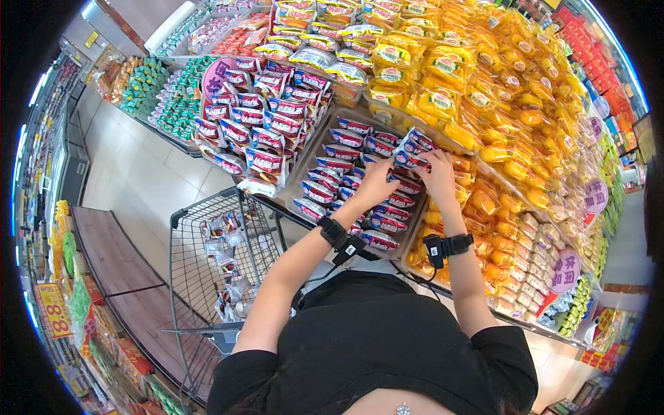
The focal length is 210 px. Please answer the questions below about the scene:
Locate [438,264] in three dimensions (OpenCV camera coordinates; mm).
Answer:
(199, 112, 378)

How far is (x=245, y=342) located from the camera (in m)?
0.22

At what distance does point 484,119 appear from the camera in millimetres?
394

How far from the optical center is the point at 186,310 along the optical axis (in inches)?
23.46

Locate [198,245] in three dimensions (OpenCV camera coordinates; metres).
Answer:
(-0.631, 0.169, 0.800)

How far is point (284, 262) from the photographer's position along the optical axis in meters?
0.33

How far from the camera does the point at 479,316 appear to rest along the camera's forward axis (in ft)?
0.90

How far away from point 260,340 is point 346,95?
0.55 m

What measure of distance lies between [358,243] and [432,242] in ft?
0.48

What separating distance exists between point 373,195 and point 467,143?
241mm

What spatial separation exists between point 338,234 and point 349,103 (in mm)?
369

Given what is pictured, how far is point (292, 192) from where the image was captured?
51.2cm

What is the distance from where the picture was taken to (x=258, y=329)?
24.2cm

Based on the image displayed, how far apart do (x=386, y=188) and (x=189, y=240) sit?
0.83 metres

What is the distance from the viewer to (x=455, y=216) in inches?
14.33

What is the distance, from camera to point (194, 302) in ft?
2.14

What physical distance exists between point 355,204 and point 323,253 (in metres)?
0.11

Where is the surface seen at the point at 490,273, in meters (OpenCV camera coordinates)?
(0.373, 0.160, 0.404)
